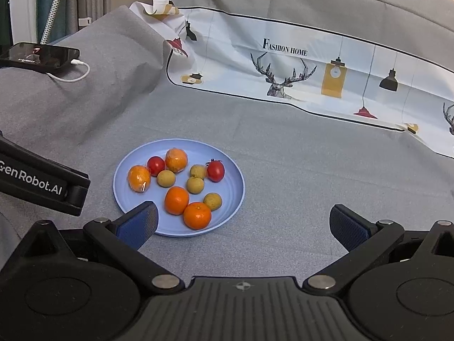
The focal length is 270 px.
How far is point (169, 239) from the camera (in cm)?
32.3
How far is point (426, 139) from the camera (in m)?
0.623
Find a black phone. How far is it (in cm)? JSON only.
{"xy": [40, 55], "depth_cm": 32.8}
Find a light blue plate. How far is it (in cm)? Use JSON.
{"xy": [233, 199], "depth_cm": 38.4}
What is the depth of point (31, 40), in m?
0.787
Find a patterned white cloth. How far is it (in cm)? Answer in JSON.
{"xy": [335, 75], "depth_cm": 70.3}
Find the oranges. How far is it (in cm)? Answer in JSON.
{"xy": [139, 178], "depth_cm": 36.0}
